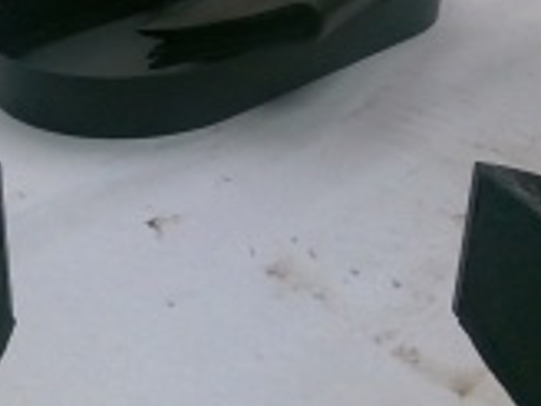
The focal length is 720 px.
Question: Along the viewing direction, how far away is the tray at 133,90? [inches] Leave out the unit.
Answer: 11.9

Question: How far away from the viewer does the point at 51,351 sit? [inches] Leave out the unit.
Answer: 8.3

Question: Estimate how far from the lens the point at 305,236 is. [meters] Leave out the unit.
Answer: 0.265

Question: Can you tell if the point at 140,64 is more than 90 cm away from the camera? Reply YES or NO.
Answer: NO

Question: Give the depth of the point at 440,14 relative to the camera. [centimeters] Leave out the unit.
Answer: 45.2

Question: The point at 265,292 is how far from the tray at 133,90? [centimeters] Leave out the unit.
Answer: 11.4

